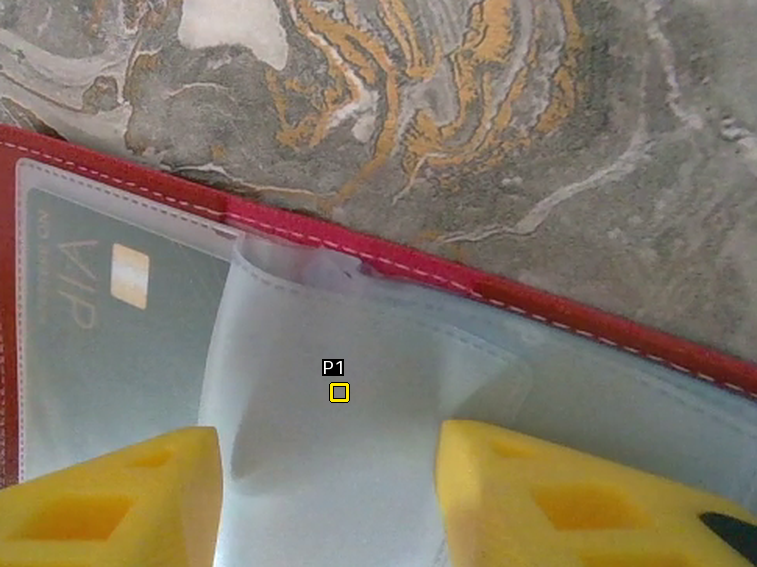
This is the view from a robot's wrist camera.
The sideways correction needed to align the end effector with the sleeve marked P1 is 0.1cm to the right.
